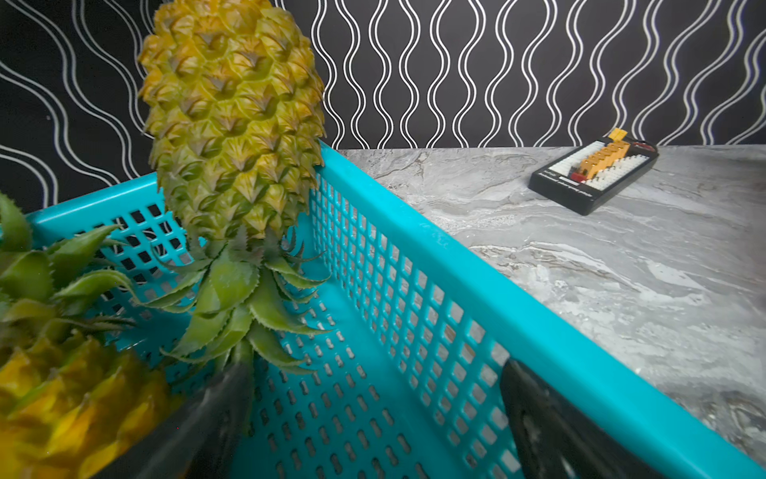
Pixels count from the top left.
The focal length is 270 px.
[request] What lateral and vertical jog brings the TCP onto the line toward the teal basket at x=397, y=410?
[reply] 1.2 centimeters right and 7.8 centimeters down in the gripper frame.
